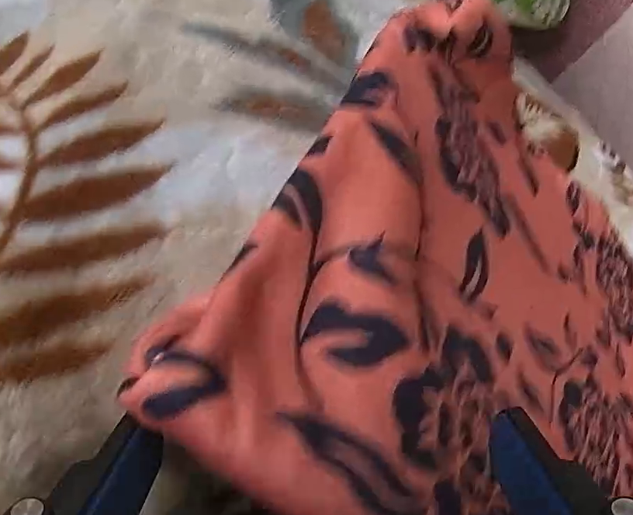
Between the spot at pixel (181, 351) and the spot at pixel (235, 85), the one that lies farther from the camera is the spot at pixel (235, 85).
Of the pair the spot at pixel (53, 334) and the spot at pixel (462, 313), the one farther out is the spot at pixel (462, 313).
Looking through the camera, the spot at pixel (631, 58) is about 41.2 cm away.
